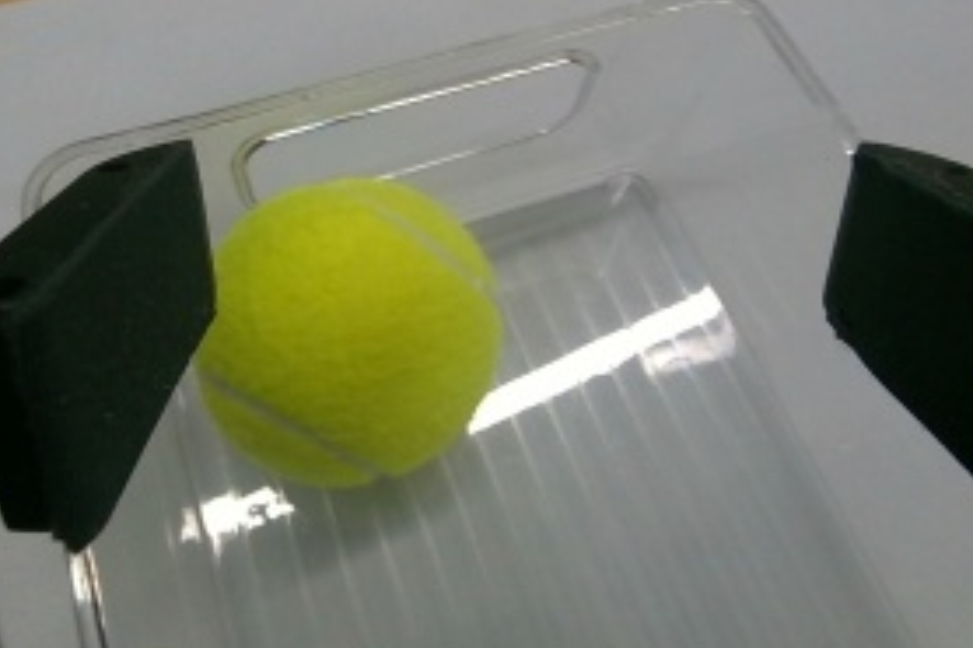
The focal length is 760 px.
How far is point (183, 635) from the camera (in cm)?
16.8
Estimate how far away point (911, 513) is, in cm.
19.6
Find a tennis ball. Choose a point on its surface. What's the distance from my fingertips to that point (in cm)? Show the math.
Where the fingertips would meet: pixel (506, 216), depth ≈ 10.8 cm
Tennis ball: pixel (344, 359), depth ≈ 14.0 cm
Forward = object depth - fingertip depth = 14.0 - 10.8 = 3.2 cm
Right of the fingertips ≈ -2.8 cm
Down from the fingertips ≈ 2.5 cm
Total distance = √(forward² + right² + down²) = √(3.2² + (-2.8)² + 2.5²) = 4.9 cm
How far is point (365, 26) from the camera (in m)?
0.26
